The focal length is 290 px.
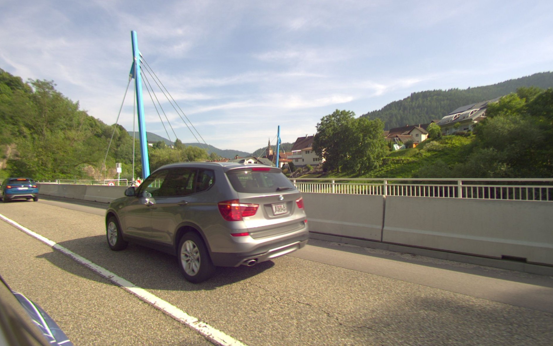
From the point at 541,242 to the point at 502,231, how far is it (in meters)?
0.46

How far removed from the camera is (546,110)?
152 ft

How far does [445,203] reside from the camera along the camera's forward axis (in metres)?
5.22

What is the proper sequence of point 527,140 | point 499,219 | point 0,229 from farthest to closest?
point 527,140 → point 0,229 → point 499,219

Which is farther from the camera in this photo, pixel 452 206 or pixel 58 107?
pixel 58 107

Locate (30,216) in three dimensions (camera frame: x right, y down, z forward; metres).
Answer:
(-10.11, 1.74, 11.93)

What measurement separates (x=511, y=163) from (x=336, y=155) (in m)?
38.2

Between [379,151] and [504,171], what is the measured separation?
34349 millimetres

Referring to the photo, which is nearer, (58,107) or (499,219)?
(499,219)

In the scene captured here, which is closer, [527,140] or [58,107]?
[527,140]

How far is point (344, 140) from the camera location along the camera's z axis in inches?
2878

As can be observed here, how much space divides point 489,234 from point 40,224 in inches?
491

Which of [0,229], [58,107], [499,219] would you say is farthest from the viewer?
[58,107]

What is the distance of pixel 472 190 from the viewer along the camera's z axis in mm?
8174

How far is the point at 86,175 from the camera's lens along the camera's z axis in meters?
41.8

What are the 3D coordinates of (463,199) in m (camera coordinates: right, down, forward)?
(3.15, 0.44, 5.00)

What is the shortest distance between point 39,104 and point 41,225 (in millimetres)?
38544

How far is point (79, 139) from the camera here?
139ft

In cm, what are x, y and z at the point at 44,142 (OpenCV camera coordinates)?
(-3153, -402, 3953)

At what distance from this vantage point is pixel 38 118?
39.2 meters

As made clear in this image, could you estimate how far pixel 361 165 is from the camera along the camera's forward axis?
69.5 metres

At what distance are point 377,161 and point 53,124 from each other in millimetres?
64477

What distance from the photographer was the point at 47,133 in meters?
37.8
